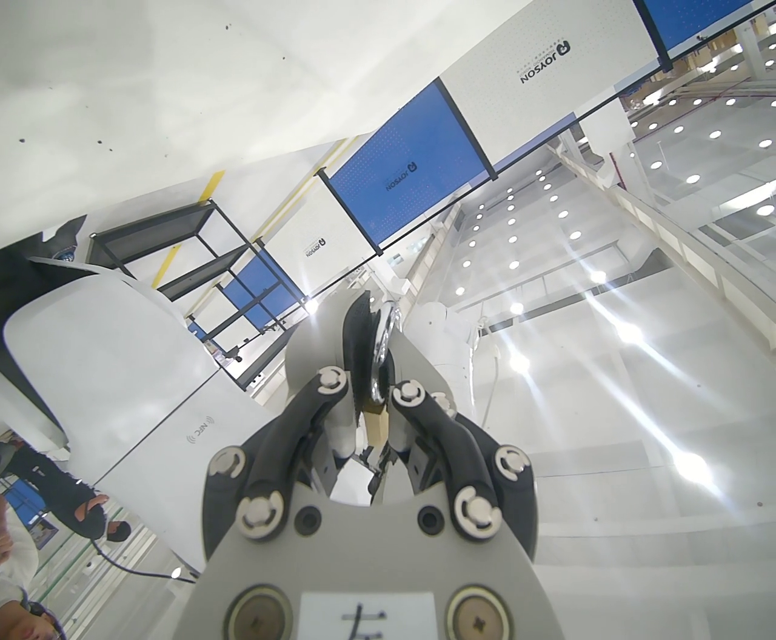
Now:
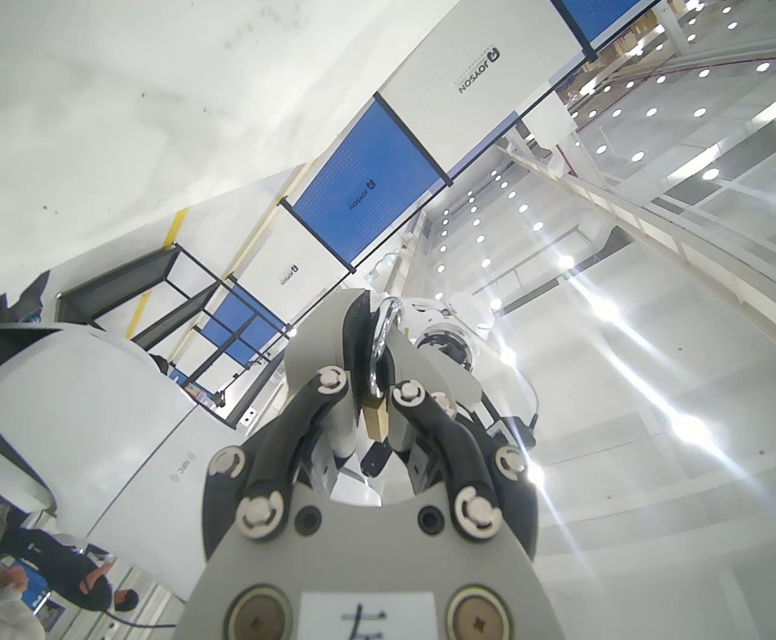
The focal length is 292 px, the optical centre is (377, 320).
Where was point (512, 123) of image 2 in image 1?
[569, 124]
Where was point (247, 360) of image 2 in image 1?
[264, 325]
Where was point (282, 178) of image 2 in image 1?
[323, 149]
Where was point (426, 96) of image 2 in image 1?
[485, 81]
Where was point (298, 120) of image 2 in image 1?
[369, 86]
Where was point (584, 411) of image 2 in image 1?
[588, 430]
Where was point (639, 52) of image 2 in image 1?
[712, 69]
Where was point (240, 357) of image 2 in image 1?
[258, 322]
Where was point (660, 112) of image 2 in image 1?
[724, 136]
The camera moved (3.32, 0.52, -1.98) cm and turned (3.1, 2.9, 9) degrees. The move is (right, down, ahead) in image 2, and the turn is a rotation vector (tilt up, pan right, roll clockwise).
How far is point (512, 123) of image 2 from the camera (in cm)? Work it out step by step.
In image 1: (569, 124)
Lens distortion: too large to triangulate
Depth by eye ~ 244.2 cm
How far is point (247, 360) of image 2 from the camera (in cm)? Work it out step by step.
In image 1: (264, 325)
Lens distortion: small
With the camera's turn undone = (264, 325) rotated by (-3.1, -2.9, -9) degrees = (250, 360)
Parallax in x = 250 - 247 = 3 px, too small to triangulate
Depth by eye ~ 523.6 cm
